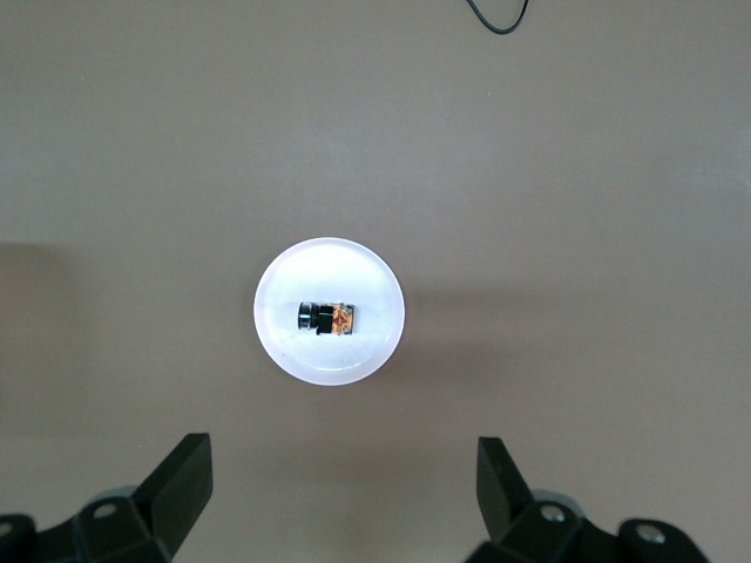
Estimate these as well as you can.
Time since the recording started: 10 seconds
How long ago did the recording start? The recording started 10 seconds ago.
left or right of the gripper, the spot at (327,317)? Left.
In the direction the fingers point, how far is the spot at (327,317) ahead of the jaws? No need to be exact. ~38 cm.
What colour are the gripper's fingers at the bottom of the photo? The gripper's fingers are black.
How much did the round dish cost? Can't tell from the photo.
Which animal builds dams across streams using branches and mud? The beaver
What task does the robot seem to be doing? It seems to be picking up a small item from a round dish or placing it there.
